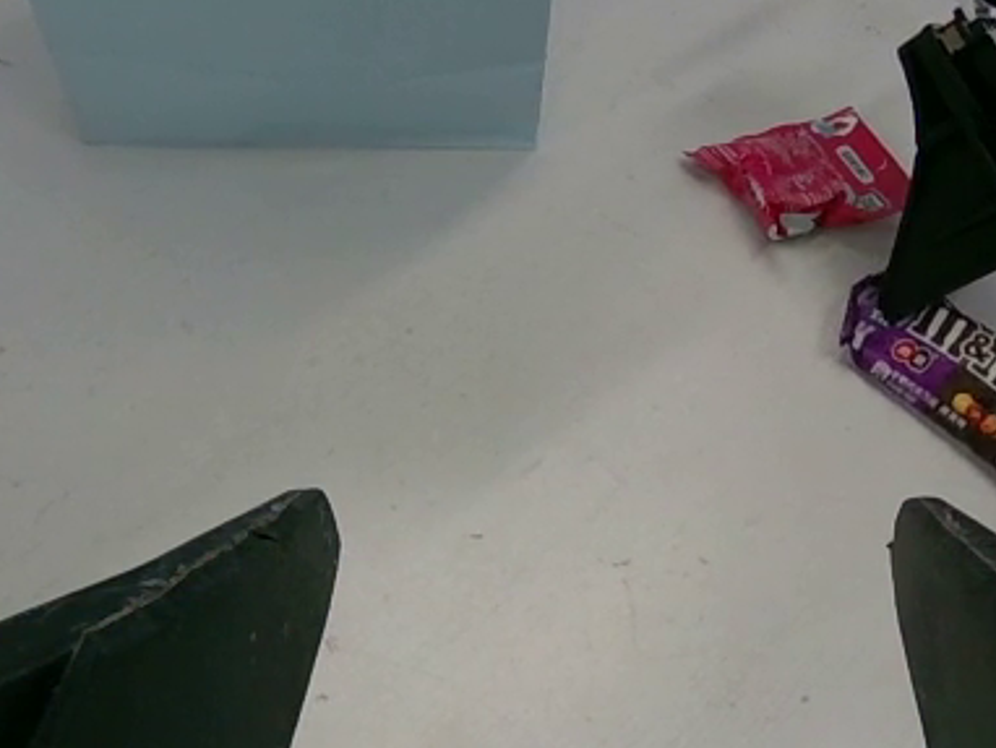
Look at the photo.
The camera sees the pack at a depth of 45.1 cm.
The lateral move that lines the hand up with the pack is 15.7 cm to the right.
